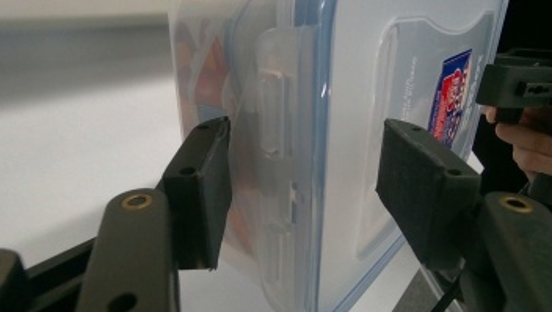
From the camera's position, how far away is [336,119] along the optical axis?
3.85 inches

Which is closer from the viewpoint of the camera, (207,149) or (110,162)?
(207,149)

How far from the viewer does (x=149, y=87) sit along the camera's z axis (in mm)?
240

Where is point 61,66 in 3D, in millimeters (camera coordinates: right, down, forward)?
(-131, -55, 210)

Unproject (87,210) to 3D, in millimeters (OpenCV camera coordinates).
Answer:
(-102, 30, 185)

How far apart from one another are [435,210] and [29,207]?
18.5 centimetres

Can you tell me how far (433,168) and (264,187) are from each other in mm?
49

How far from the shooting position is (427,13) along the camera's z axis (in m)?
0.13

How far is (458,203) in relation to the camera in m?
0.08

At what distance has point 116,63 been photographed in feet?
0.76

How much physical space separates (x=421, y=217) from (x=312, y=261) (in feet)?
0.12

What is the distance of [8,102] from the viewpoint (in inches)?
7.30

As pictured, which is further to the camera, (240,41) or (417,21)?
(417,21)

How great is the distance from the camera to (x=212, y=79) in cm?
11.5

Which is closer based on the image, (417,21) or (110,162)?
(417,21)

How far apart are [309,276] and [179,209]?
0.05 m

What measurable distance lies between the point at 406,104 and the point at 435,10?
0.04 metres

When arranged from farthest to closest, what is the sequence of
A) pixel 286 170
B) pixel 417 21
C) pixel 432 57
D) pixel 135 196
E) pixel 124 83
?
pixel 124 83 > pixel 432 57 > pixel 417 21 > pixel 286 170 > pixel 135 196

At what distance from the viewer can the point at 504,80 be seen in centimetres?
18.9

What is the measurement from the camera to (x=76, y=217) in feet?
0.59

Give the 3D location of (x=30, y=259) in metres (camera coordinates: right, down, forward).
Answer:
(-0.116, 0.049, 0.163)

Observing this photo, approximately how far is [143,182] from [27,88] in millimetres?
82

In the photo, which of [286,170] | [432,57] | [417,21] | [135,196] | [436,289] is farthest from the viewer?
[436,289]
